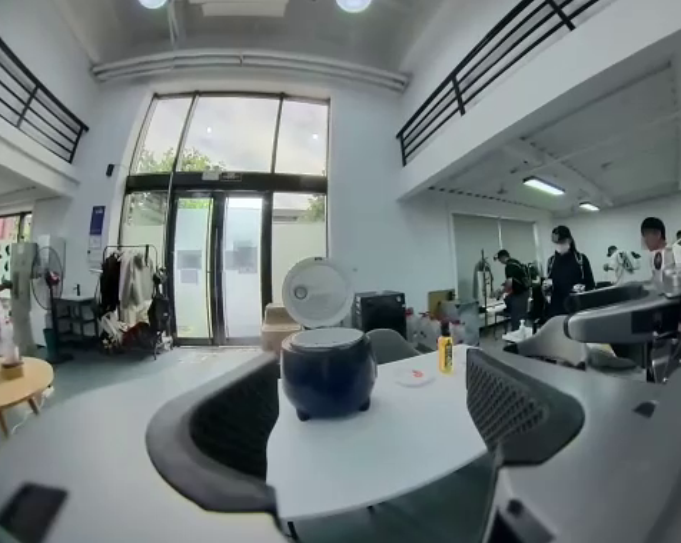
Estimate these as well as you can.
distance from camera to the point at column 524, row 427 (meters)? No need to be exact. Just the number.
0.04
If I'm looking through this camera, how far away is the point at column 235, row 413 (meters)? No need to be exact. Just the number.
0.06
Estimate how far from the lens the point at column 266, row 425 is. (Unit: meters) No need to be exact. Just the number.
0.07
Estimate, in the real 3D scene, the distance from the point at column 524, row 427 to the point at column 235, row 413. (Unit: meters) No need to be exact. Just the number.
0.09
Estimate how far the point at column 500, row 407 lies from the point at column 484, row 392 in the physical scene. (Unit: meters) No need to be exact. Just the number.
0.01
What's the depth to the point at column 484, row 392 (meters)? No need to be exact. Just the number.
0.07
